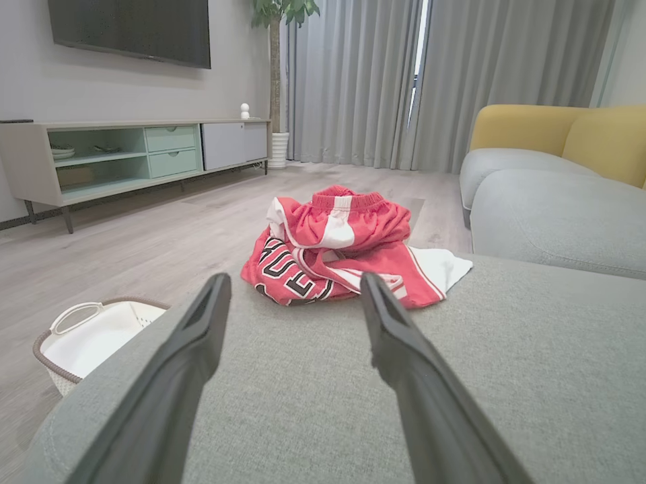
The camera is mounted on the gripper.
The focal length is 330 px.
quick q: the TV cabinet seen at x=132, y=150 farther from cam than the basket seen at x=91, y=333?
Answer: Yep
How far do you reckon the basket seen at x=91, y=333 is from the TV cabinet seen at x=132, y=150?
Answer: Roughly 1499 millimetres
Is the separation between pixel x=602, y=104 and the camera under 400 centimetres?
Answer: Yep
